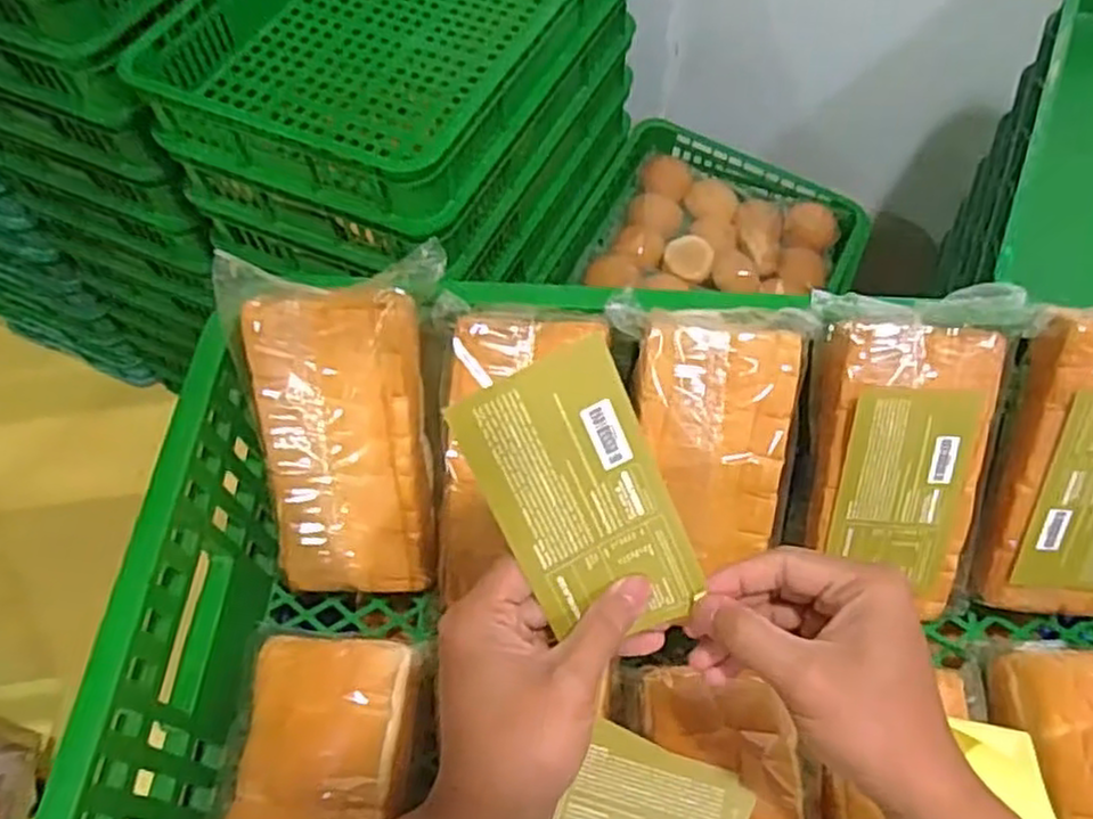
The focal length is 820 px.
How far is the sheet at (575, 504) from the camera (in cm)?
34.7
